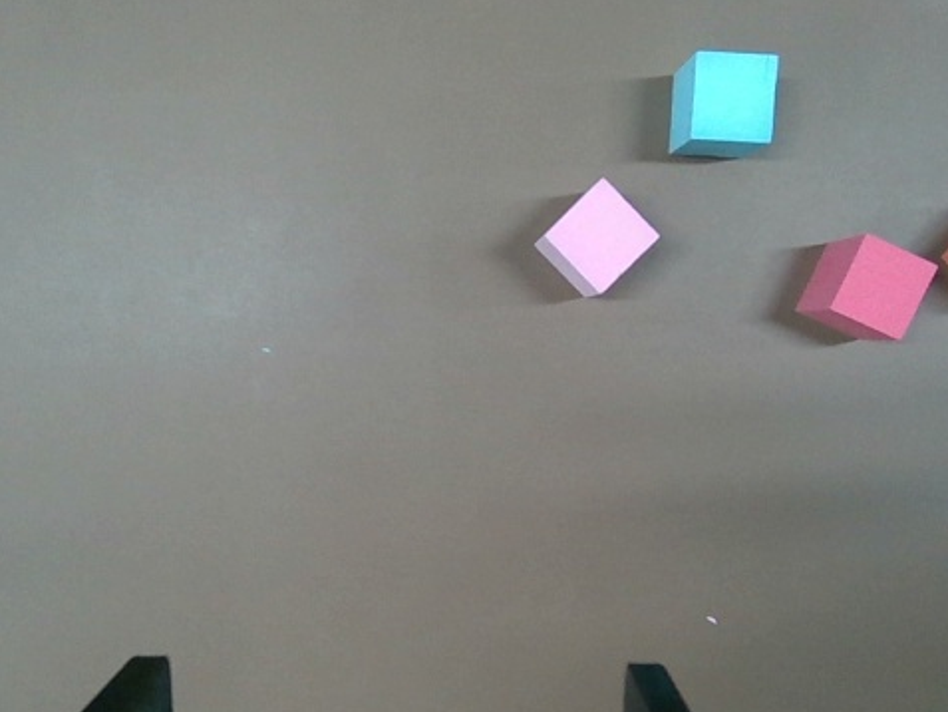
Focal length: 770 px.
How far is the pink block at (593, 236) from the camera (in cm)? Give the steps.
Real size ≈ 5.9 cm
Edge pixels: (568, 211), (625, 269)
Size in pixels = √((625 − 568)² + (269 − 211)²) = 81 px
Depth = focal length × real size ÷ size in pixels = 770 × 5.9 ÷ 81 = 56.1 cm
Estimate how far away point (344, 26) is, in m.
0.601
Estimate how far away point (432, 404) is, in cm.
63.5
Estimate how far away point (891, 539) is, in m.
0.646
